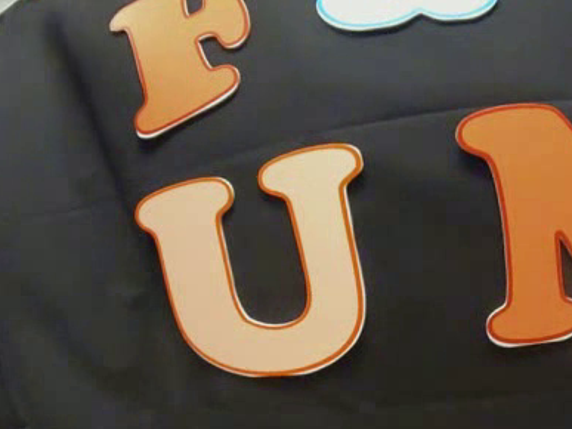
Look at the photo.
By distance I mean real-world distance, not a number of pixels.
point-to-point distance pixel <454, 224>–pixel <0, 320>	605 mm
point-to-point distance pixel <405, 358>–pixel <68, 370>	446 mm
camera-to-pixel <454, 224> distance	501 mm
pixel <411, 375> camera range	499 mm
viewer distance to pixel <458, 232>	499 mm
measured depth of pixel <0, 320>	565 mm
